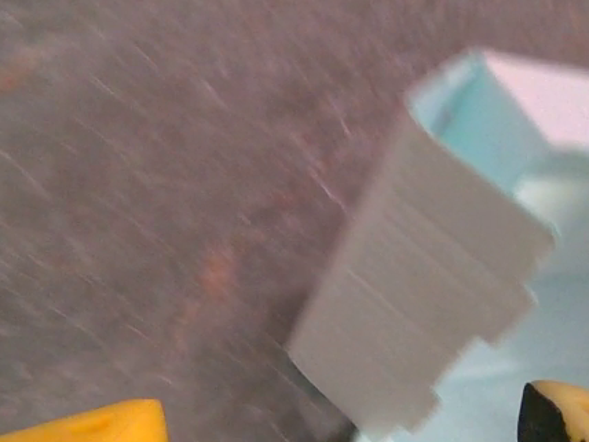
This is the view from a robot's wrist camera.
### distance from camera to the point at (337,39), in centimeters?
27.4

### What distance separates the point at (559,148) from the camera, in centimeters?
11.9

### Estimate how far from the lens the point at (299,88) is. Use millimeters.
247

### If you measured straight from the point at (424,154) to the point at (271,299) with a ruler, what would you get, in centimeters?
10.0

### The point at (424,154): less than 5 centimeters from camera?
no

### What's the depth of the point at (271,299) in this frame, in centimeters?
19.3

